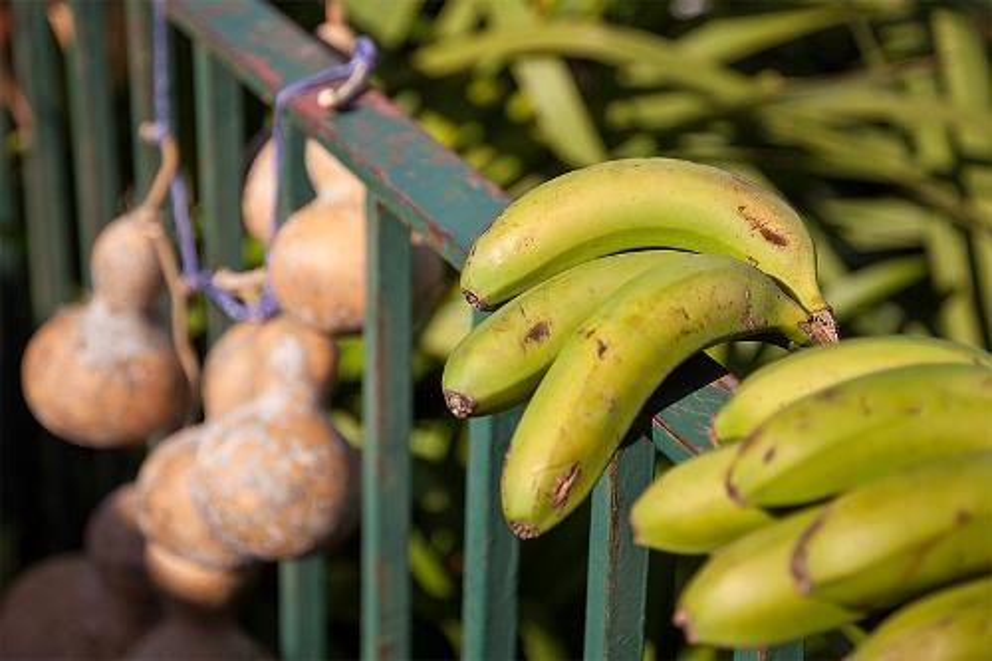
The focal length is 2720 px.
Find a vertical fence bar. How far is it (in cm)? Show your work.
Position in the image: (385, 441)
Opposite edges: (385, 211), (385, 656)
Size in the image = 656 - 211 = 445 px
Real size ≈ 23.8 cm
Depth = focal length · real size / size in the image = 2720 · 23.8 / 445 = 145.5 cm
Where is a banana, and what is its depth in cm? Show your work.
Position in the image: (643, 223)
Opposite edges: (481, 235), (802, 227)
Size in the image = √((802 - 481)² + (235 - 227)²) = 321 px
Real size ≈ 14.0 cm
Depth = focal length · real size / size in the image = 2720 · 14.0 / 321 = 118.6 cm
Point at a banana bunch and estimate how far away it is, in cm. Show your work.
Position in the image: (618, 310)
Opposite edges: (455, 413), (768, 191)
Size in the image = √((768 - 455)² + (413 - 191)²) = 384 px
Real size ≈ 16.2 cm
Depth = focal length · real size / size in the image = 2720 · 16.2 / 384 = 114.8 cm
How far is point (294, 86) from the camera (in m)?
1.489
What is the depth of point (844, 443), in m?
1.026
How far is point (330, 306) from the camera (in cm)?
145.9
